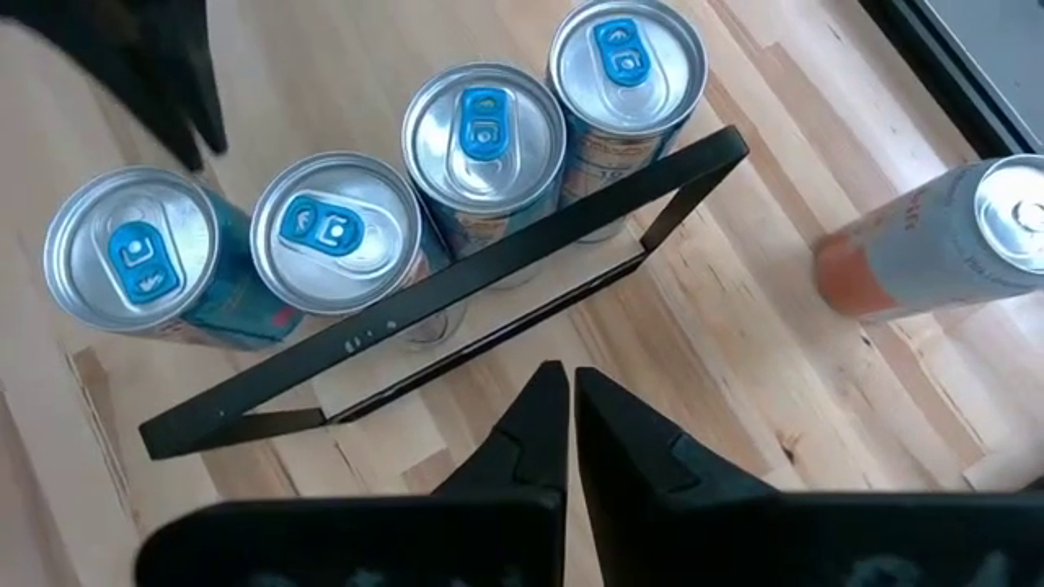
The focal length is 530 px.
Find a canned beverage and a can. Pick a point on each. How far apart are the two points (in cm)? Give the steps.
Canned beverage: pixel (943, 250), depth: about 23.9 cm
Can: pixel (628, 54), depth: about 17.3 cm
Difference across the image: about 16.7 cm
Depth difference = 23.9 - 17.3 = 6.6 cm
Total distance = sqrt(difference across the image^2 + depth difference^2) = sqrt(16.7^2 + 6.6^2) = 18.0 cm
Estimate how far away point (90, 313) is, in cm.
15.3
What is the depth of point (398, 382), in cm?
28.2
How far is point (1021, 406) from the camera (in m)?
0.331
